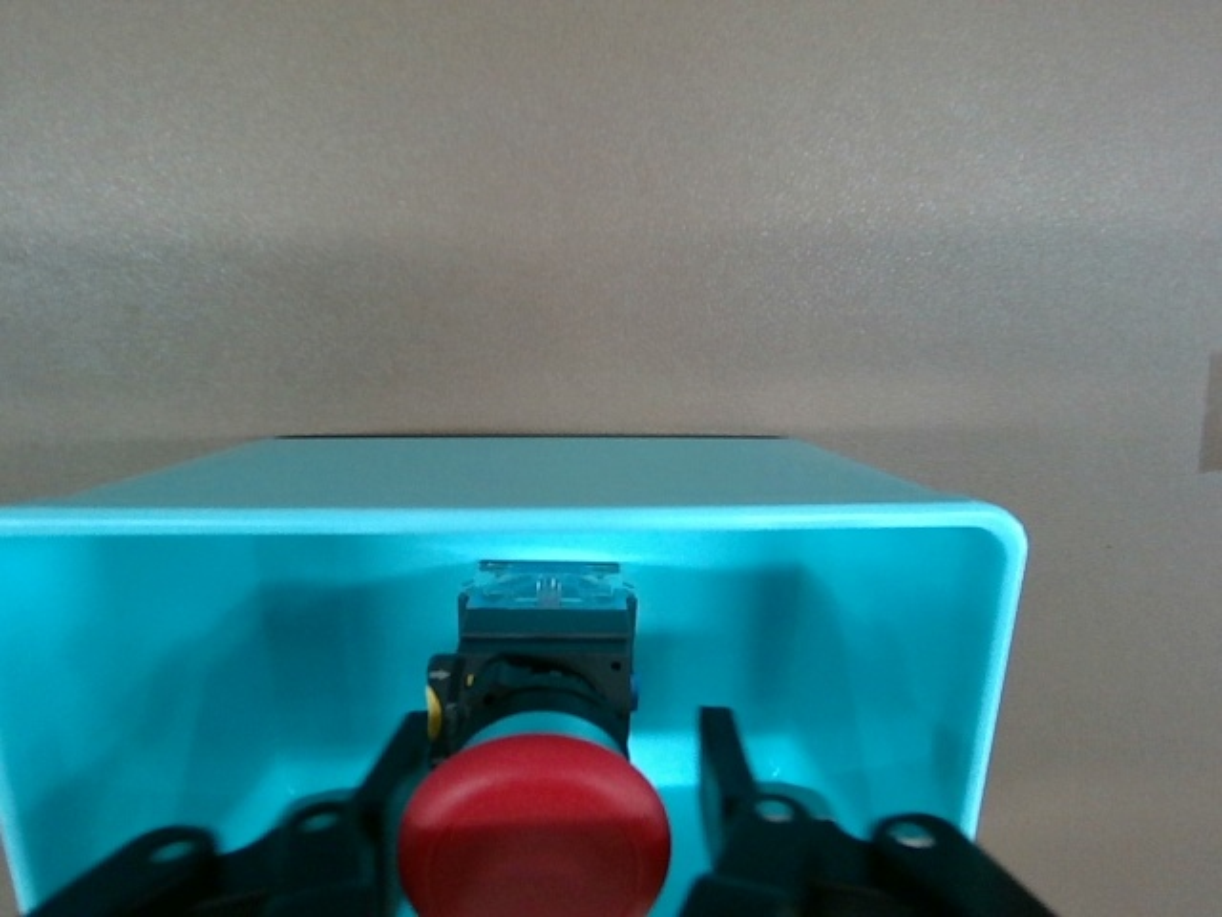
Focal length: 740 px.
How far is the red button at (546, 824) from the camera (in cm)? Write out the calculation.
Physical size ≈ 3.7 cm
Edges: (401, 824), (667, 824)
Size in pixels = 667 − 401 = 266 px
Distance from the camera = focal length × physical size / size in pixels = 740 × 3.7 / 266 = 10.3 cm
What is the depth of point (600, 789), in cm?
10.1
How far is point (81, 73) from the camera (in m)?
0.143
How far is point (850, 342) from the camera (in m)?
0.169
